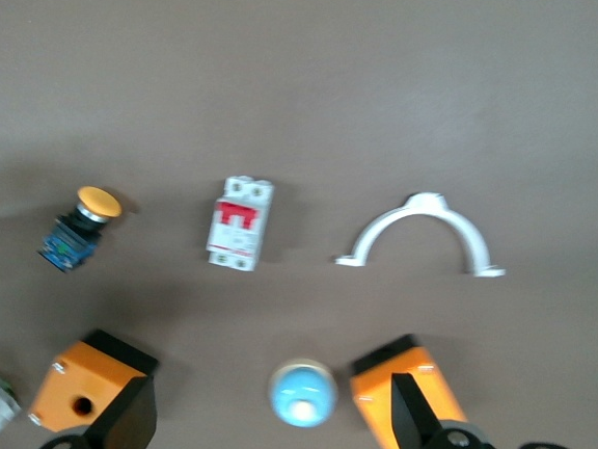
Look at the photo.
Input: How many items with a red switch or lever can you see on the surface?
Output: There is one item with a red switch.
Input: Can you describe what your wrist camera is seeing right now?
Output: I see a plain grey-brown surface with a few separate parts on it: a yellow-orange button on a blue and black base, a white module with a red switch, a silvery-white arch and a round light-blue piece. My orange and black gripper parts show at the bottom of the view, and a bit of something else is cut off at the lower left edge.
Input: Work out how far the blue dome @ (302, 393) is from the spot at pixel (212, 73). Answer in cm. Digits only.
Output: 30.7
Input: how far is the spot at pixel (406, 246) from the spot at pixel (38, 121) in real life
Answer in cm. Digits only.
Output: 36.9
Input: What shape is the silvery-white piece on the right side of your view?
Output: It is a curved arch with a small flat foot at each end.
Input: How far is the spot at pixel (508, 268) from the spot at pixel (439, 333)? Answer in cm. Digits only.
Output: 9.1
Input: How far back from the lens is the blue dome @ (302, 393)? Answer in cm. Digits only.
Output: 37.2
